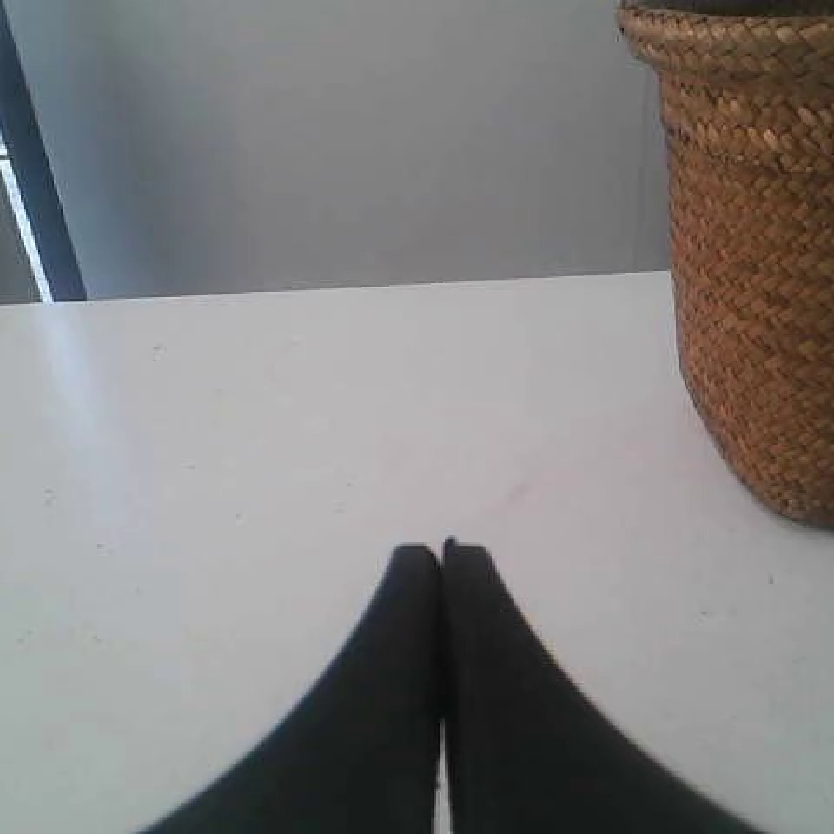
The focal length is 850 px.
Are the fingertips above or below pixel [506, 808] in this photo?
above
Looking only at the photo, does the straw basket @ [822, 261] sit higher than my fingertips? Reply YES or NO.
YES
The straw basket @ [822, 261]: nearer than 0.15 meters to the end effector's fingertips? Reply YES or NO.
NO
